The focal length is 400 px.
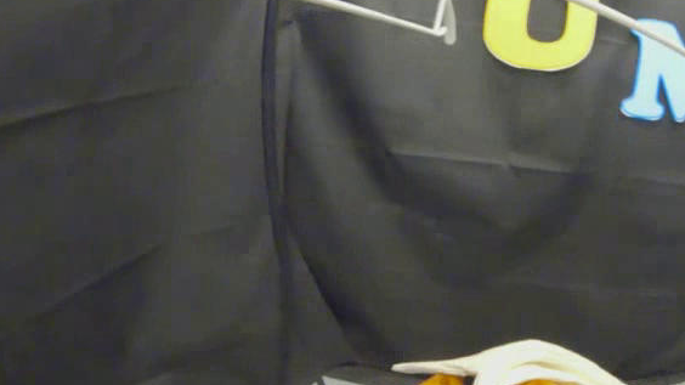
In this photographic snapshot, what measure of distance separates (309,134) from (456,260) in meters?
0.586

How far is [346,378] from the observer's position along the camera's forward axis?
1405 mm

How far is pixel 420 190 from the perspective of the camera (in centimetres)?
103.1

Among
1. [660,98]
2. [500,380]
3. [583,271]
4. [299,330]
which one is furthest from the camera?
[299,330]

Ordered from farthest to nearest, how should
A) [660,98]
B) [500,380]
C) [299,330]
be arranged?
1. [299,330]
2. [660,98]
3. [500,380]

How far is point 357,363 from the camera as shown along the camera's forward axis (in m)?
1.407

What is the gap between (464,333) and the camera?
1129 mm

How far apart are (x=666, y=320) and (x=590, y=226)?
1.611 feet

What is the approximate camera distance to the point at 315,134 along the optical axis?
1.112 metres

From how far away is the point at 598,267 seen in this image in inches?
34.77

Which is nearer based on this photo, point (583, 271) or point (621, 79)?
point (621, 79)

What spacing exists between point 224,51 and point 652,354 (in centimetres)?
164.7

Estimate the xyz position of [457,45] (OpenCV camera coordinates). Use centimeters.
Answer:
(27.2, -42.8, 89.4)

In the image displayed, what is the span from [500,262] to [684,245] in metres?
0.547

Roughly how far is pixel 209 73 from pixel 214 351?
2.670ft

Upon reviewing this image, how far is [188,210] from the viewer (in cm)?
87.9

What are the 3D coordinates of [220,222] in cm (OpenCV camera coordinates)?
(-31.7, 8.7, 95.5)

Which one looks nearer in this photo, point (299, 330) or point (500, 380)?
point (500, 380)

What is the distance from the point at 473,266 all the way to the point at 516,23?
76.8 cm

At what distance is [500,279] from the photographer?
3.331 ft

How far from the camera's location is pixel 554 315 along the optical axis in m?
0.982

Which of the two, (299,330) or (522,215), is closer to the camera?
(522,215)

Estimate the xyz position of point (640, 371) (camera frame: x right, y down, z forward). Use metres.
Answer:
(0.959, 0.763, 0.928)
